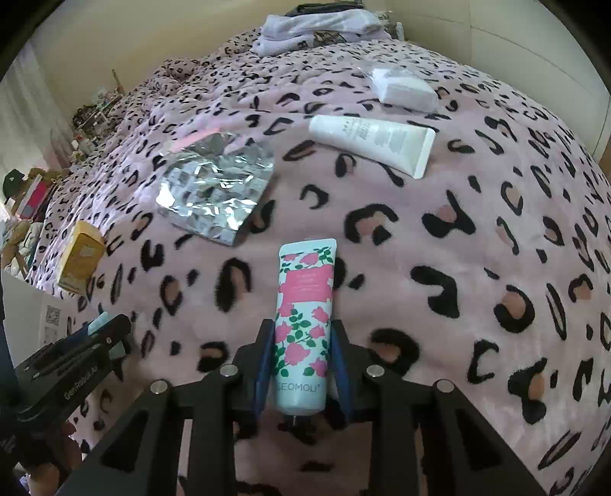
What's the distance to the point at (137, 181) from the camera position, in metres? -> 0.29
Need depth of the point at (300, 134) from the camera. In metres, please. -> 0.21
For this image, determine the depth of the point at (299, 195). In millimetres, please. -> 174
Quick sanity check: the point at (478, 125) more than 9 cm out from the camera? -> Yes.
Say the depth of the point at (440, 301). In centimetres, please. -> 12
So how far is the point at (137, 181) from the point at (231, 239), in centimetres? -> 27
